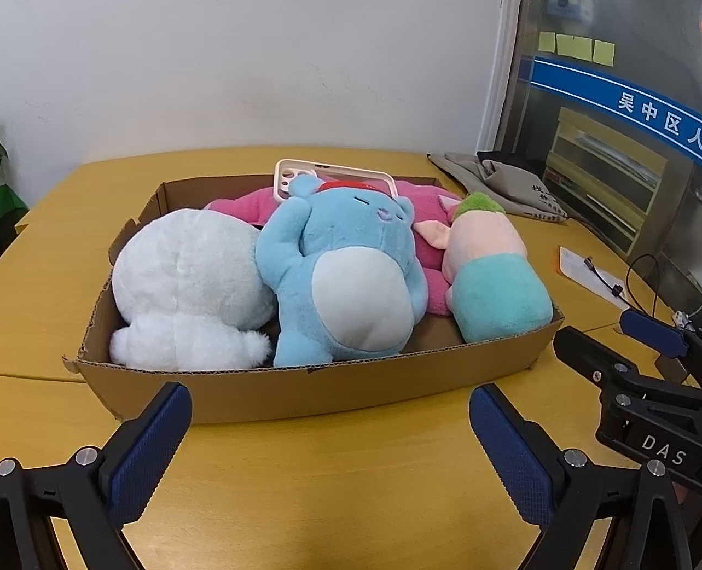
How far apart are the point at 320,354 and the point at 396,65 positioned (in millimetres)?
927

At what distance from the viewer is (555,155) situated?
0.889m

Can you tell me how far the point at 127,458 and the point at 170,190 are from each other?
1.619 ft

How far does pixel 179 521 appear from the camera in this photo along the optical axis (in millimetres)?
181

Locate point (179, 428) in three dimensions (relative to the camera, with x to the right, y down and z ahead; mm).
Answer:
(-56, 48, 94)

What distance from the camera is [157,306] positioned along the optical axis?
235mm

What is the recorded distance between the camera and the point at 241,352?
0.258 m

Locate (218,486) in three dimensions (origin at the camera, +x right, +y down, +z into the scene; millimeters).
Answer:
(-101, 156, 211)

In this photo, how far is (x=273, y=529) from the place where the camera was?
19.3cm

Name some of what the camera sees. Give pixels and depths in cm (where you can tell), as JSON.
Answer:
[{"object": "shallow cardboard box", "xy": [313, 390], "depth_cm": 24.2}, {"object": "pink-and-teal plush", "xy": [494, 275], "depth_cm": 30.8}, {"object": "phone case", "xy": [335, 172]}, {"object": "blue plush", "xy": [351, 281], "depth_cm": 26.2}, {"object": "white plush", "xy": [193, 292], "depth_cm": 24.2}]

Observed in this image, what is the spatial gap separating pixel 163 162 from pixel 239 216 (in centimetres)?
54.4

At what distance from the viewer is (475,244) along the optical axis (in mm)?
339

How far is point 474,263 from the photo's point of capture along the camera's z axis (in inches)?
13.05

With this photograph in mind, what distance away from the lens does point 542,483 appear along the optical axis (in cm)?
6.2

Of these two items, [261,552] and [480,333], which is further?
[480,333]

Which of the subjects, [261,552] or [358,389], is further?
[358,389]

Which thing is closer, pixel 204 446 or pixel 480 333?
pixel 204 446

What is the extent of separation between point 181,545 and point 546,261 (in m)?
0.688
